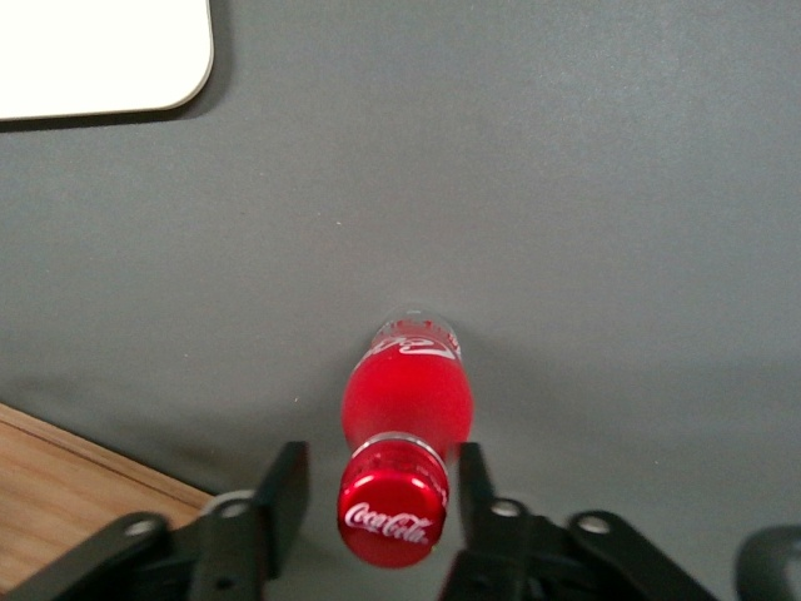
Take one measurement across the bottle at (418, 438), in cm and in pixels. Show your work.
True size ≈ 4.2 cm
Edge pixels: (346, 436), (463, 440)
Size in the image = √((463 − 346)² + (440 − 436)²) = 117 px
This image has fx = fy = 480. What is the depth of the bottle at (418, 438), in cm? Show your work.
Distance = focal length × true size / size in the image = 480 × 4.2 / 117 = 17.2 cm
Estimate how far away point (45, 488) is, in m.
0.27
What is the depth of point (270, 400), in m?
0.32
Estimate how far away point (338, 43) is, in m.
0.28
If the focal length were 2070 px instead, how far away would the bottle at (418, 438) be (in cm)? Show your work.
Distance = focal length × true size / size in the image = 2070 × 4.2 / 117 = 74.3 cm
